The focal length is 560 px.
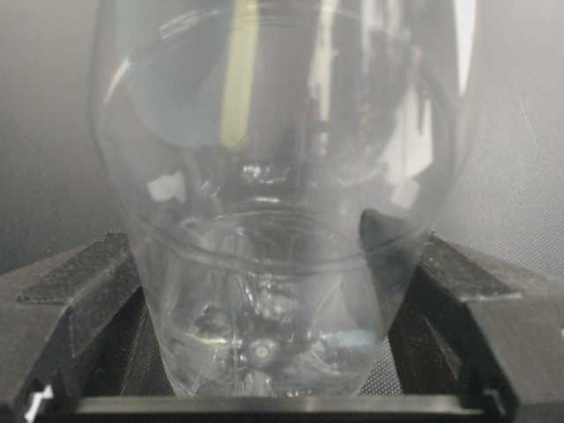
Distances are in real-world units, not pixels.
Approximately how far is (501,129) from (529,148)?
0.01 metres

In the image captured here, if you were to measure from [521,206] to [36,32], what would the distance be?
0.584 ft

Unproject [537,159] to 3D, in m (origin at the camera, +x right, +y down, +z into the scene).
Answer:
(0.087, -0.016, 0.183)

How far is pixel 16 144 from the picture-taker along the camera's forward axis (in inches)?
6.90

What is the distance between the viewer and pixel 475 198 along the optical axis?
17.6 cm

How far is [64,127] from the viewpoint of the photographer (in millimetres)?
182

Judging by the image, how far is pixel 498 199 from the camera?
0.575ft

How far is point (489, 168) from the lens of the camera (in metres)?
0.18

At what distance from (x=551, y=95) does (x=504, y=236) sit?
0.06 metres

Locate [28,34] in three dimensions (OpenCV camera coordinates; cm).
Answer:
(-8.8, -6.3, 20.3)

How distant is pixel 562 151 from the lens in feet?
0.60

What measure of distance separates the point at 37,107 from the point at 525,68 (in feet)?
0.57

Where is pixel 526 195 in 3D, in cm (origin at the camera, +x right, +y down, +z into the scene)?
(8.0, -0.4, 17.6)

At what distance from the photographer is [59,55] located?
200 mm

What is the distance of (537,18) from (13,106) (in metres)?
0.20

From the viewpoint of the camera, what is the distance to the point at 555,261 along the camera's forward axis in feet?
0.53

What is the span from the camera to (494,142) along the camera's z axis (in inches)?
7.39
